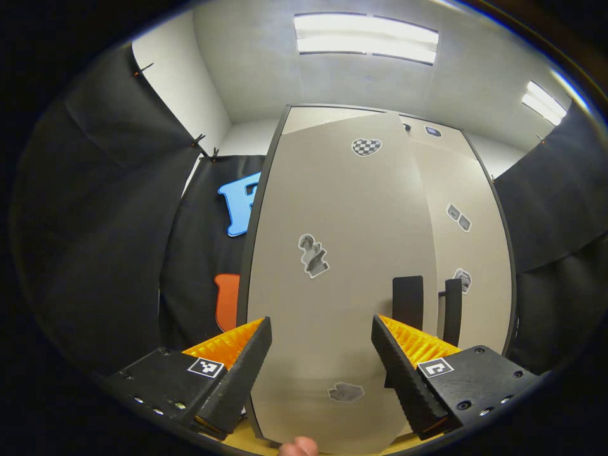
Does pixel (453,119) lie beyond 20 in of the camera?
yep
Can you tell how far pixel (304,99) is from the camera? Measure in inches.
roughly 62.7 in
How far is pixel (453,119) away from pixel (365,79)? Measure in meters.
roughly 1.150 m
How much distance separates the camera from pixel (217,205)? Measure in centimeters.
roughly 94.0 cm
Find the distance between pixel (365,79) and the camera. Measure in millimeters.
roughly 1260 mm
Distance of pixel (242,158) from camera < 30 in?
nope
